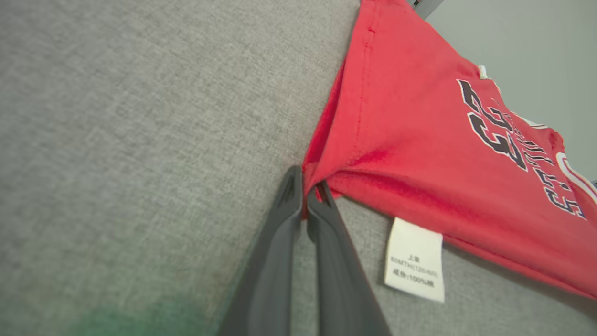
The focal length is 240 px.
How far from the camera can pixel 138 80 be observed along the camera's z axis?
0.084 m

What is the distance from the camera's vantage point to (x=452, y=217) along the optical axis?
0.127 m

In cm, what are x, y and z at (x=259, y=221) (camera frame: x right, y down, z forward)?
(-1.4, 2.0, 8.6)

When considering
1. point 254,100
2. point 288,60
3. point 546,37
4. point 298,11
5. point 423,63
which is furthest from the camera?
point 546,37

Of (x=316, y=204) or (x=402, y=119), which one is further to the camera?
(x=402, y=119)

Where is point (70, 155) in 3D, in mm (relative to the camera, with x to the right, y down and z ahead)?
(-69, -4, 67)

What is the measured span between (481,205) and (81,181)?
0.606ft

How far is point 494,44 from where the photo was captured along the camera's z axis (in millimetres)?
533

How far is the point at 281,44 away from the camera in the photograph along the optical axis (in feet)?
0.421

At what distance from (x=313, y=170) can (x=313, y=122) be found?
0.097 ft

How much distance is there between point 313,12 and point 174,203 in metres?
0.158

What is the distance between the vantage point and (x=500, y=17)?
48.6 centimetres

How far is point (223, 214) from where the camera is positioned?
8.2 centimetres

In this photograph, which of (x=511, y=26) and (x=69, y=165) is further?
(x=511, y=26)

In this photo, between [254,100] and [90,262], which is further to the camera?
[254,100]

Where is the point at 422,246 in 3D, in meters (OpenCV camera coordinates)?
(0.061, 0.038, 0.114)

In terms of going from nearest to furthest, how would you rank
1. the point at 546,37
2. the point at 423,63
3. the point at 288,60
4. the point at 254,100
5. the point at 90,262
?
the point at 90,262 → the point at 254,100 → the point at 288,60 → the point at 423,63 → the point at 546,37

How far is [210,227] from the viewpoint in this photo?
3.09 inches

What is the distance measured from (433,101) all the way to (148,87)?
19.4 cm

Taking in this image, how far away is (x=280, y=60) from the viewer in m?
0.122

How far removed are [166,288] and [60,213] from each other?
36mm

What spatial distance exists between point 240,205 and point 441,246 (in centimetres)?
10.3

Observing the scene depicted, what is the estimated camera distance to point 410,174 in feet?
0.404
